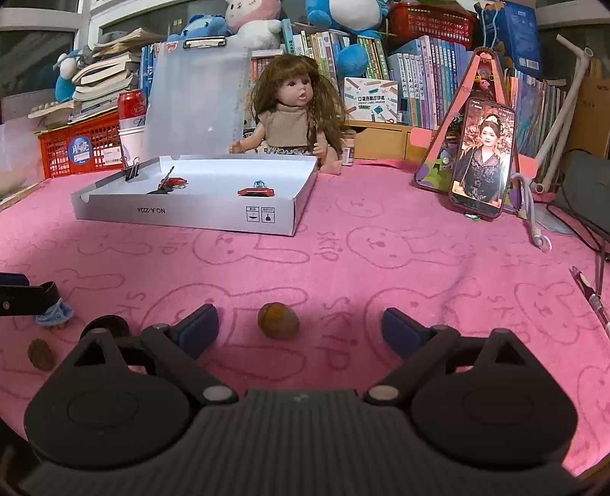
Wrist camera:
The small brown oval stone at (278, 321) or the phone: which is more compact in the real world?
small brown oval stone
Horizontal direction for moving the small brown oval stone to the phone? (left/right)
right
The small brown oval stone stays put while the phone is moved to it. Is that move closer to the camera or farther from the camera?
closer
Answer up or down. In the frame, which way is the small brown oval stone from the phone?
down
